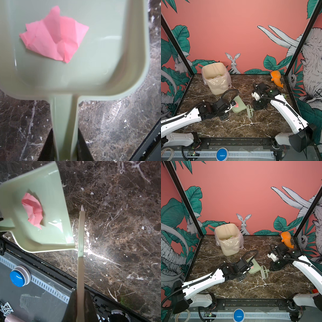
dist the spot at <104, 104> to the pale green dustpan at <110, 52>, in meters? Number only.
0.120

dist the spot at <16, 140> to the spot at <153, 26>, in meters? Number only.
0.361

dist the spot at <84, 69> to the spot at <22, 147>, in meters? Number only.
0.256

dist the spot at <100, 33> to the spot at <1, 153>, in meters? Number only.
0.350

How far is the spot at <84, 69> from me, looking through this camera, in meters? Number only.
0.105

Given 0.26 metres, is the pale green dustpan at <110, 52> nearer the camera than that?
yes

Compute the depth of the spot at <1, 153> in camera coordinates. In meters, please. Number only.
0.239

